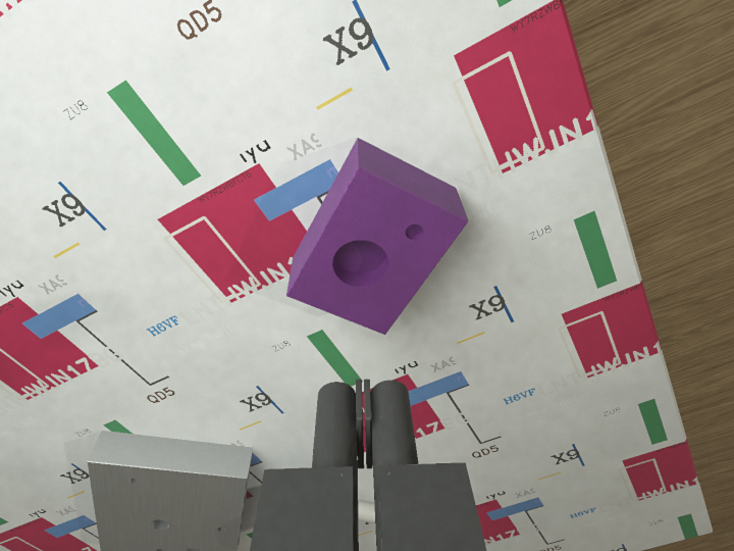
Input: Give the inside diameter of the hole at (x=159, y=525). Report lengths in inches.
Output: 0.5 inches
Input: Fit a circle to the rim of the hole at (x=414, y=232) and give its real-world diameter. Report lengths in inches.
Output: 0.3 inches
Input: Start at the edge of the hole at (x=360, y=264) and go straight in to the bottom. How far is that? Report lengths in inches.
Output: 0.5 inches
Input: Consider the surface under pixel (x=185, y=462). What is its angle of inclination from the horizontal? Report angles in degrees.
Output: 90 deg
